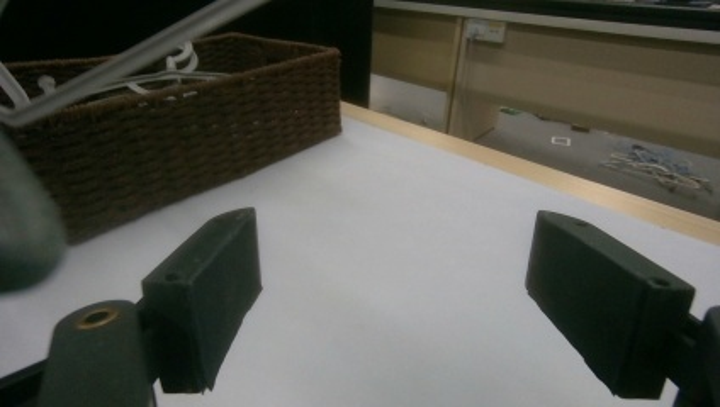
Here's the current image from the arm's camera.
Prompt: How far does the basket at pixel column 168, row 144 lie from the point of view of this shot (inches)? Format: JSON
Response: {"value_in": 14.9}

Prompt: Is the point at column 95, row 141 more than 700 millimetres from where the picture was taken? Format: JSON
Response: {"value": false}

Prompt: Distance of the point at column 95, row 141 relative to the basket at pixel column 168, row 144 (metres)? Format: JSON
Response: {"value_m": 0.064}

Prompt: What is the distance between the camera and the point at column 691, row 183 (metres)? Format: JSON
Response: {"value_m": 1.658}

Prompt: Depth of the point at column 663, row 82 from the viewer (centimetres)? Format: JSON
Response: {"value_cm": 124.5}

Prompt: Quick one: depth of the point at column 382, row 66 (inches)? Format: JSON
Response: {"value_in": 78.8}

